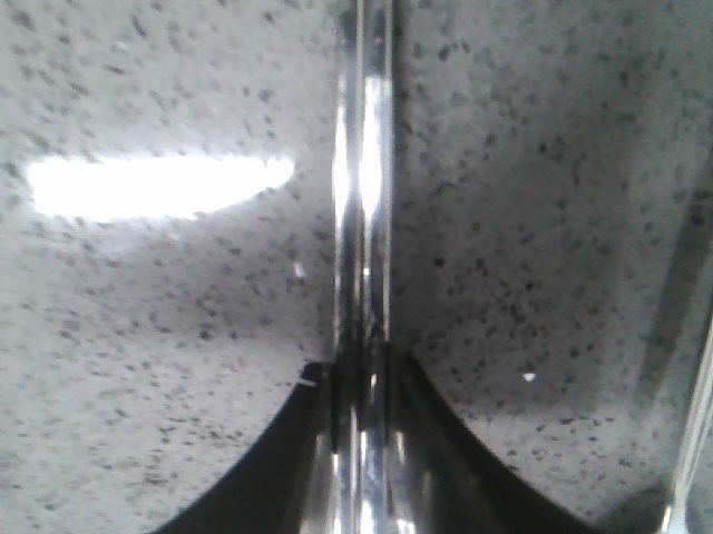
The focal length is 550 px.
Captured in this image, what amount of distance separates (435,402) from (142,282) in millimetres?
69

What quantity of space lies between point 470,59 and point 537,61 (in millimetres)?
12

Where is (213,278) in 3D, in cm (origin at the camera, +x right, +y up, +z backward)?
(-3.1, -0.5, -12.1)

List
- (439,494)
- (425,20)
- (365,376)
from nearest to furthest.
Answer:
(439,494) < (425,20) < (365,376)

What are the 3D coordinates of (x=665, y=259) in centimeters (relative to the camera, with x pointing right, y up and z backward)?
(6.6, -0.1, -11.7)

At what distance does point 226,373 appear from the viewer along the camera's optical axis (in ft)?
0.43

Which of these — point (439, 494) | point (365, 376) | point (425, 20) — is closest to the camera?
point (439, 494)

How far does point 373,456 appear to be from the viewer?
13.4cm

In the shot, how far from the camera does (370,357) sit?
4.88 inches

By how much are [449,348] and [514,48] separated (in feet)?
0.21

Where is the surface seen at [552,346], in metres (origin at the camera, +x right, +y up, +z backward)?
(0.045, -0.021, -0.126)

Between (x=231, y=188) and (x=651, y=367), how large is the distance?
0.10 meters

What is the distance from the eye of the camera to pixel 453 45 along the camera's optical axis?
4.00 inches

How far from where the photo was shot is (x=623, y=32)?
0.10 meters

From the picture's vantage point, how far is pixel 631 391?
0.426ft

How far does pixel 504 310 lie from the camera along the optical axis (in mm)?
122

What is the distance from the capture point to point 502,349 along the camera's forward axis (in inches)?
4.97

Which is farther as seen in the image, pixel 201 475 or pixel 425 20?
pixel 201 475

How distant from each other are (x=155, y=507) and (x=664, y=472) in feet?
0.43

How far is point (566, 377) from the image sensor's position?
129mm

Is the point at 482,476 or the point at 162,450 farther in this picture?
the point at 162,450

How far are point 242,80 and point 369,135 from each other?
0.03 m

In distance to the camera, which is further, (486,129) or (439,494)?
(486,129)
